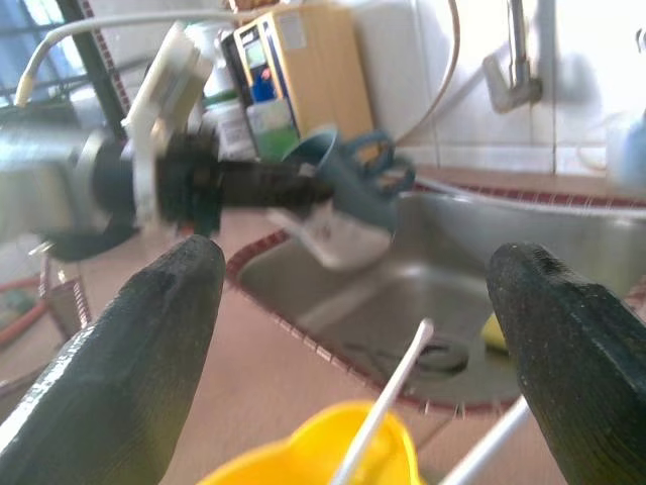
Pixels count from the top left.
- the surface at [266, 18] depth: 60 centimeters.
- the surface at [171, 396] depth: 7 centimeters.
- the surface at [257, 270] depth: 55 centimeters.
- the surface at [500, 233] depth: 53 centimeters.
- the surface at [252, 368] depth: 31 centimeters.
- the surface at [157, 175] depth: 22 centimeters.
